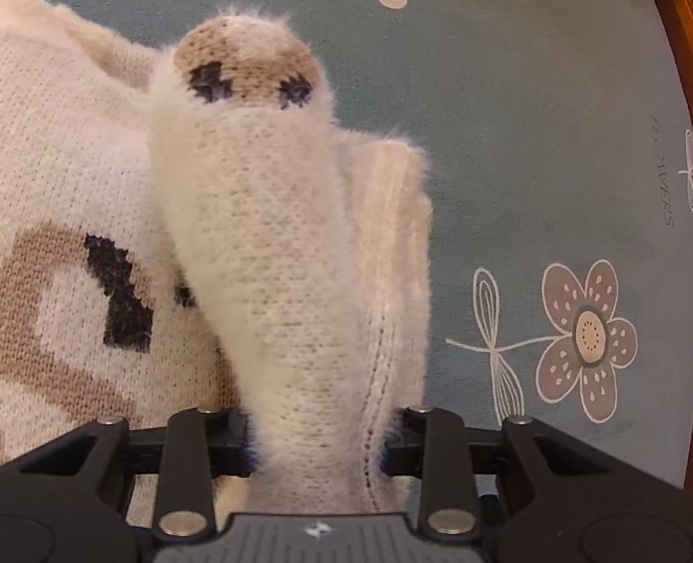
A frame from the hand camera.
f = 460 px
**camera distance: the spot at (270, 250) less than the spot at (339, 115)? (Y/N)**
Y

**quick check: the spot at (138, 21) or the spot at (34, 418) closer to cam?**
spot at (34, 418)

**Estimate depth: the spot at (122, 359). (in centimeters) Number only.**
12.9

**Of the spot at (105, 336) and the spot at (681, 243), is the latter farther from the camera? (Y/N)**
Y

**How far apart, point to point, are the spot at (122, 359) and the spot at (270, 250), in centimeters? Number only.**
6.8

